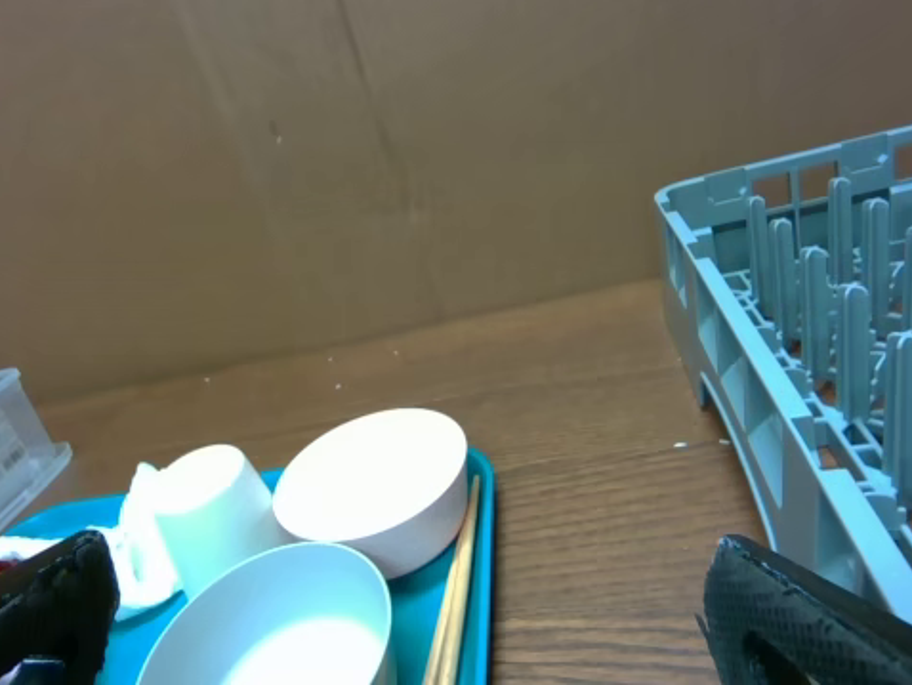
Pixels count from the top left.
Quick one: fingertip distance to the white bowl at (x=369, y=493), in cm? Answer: 26.3
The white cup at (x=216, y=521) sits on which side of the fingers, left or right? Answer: left
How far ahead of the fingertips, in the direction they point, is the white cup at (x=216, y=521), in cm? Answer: 18.7
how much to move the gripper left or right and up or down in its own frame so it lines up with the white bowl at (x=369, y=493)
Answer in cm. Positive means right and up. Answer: [-2.4, -15.5]
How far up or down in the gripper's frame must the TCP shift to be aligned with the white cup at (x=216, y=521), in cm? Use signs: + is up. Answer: -15.4
